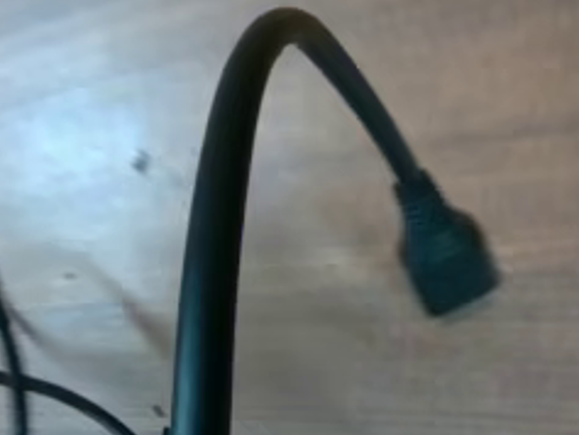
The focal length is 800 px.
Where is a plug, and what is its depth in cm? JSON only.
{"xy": [448, 257], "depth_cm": 32.2}
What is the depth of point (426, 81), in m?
0.33
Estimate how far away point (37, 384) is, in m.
0.43
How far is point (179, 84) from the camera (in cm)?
38.8
